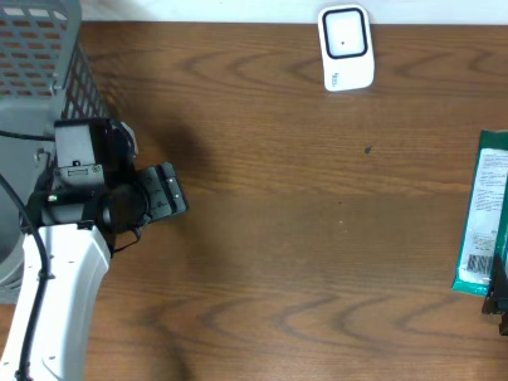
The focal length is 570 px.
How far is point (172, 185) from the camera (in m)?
0.735
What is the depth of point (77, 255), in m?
0.503
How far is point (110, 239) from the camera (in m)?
0.566
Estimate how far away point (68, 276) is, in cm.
48.8
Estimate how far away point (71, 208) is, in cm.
53.8
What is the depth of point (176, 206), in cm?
73.8
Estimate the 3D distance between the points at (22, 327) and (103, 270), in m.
0.101
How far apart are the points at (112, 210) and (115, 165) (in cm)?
8.5
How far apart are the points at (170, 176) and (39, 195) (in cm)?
20.5
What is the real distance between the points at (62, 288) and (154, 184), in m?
0.258
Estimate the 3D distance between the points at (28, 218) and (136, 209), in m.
0.157
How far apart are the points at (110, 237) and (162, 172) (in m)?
0.191
